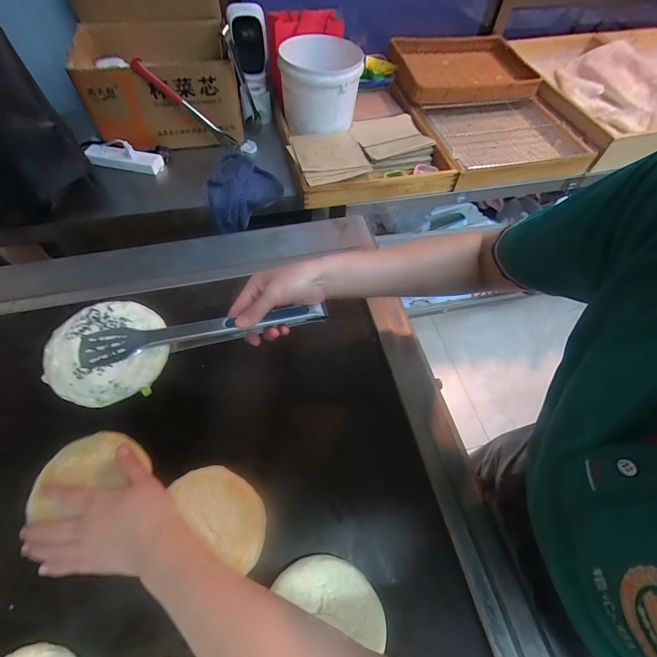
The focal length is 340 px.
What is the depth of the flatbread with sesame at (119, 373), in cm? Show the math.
Opposite edges: (42, 354), (169, 354)
Actual size ≈ 14.3 cm
Size in the image = 169 - 42 = 127 px
Distance = focal length · actual size / size in the image = 340 · 14.3 / 127 = 38.3 cm
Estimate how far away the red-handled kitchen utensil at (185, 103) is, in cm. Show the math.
Opposite edges: (131, 60), (236, 149)
Actual size ≈ 35.4 cm
Size in the image = √((236 - 131)² + (149 - 60)²) = 138 px
Distance = focal length · actual size / size in the image = 340 · 35.4 / 138 = 87.2 cm
